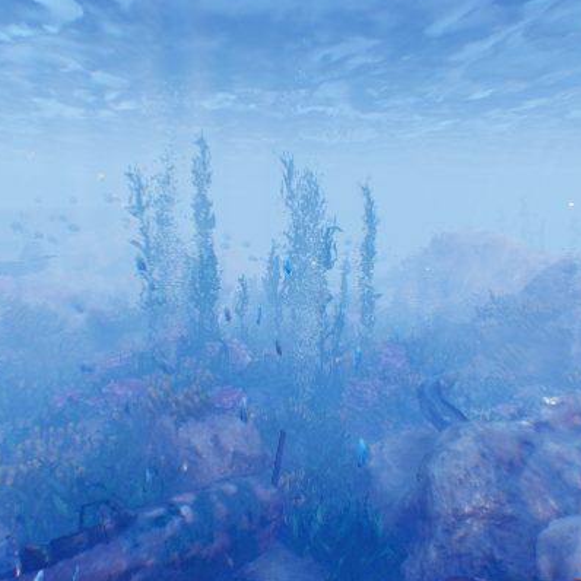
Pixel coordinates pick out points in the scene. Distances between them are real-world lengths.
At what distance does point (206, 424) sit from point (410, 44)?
15.8m

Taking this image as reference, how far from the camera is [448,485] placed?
26.9ft

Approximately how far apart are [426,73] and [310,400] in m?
16.0

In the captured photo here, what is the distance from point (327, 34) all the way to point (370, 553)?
652 inches

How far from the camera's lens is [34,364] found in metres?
17.6

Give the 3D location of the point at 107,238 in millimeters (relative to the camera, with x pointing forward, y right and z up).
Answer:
(38952, -15252, 4353)

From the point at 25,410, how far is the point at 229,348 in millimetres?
6553

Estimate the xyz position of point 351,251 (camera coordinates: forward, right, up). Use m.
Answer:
(60.19, 7.85, 5.05)

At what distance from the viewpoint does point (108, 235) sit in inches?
1559

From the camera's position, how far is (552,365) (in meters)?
16.1

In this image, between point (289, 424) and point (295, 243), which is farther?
point (295, 243)

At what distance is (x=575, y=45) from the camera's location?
1766 centimetres

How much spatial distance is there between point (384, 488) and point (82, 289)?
2631 centimetres

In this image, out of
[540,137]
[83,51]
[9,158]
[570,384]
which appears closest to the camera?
[570,384]

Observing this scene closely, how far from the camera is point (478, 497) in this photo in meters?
8.01

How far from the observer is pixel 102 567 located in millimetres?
6297

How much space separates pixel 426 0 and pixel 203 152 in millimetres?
9462

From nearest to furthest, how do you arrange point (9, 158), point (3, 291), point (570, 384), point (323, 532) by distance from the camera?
point (323, 532) → point (570, 384) → point (3, 291) → point (9, 158)

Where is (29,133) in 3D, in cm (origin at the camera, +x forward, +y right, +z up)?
(3933, -2200, 1329)

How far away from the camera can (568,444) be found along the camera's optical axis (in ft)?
30.1

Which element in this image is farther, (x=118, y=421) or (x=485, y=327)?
(x=485, y=327)

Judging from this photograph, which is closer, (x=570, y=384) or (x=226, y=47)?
(x=570, y=384)

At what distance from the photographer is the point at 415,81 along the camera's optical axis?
22.5m
